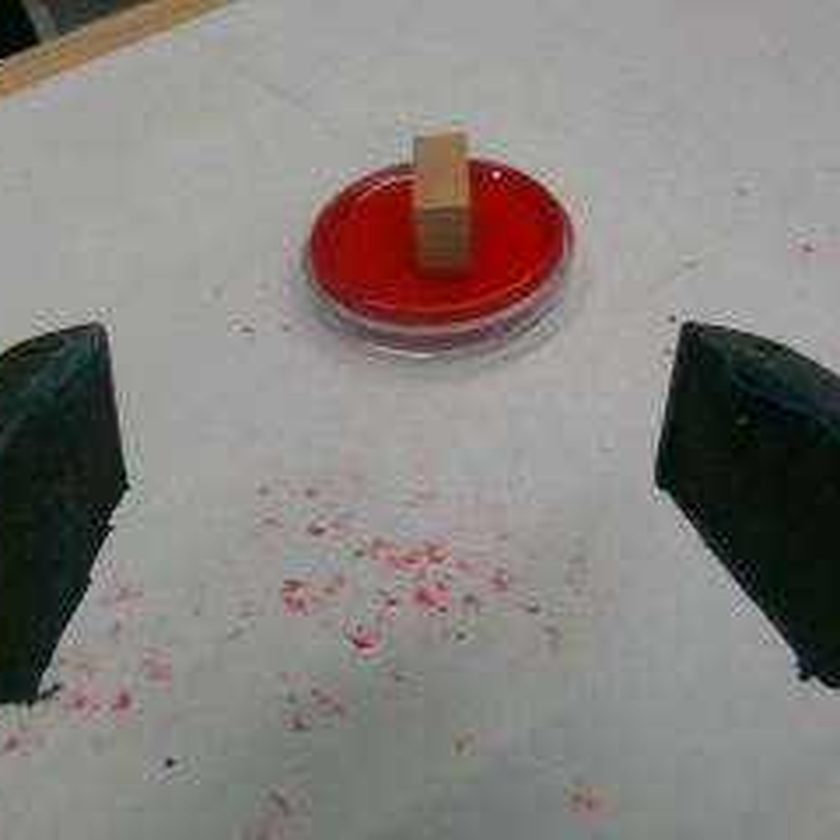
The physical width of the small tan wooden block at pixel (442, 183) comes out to 15 mm.
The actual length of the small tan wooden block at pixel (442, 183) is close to 40 mm.
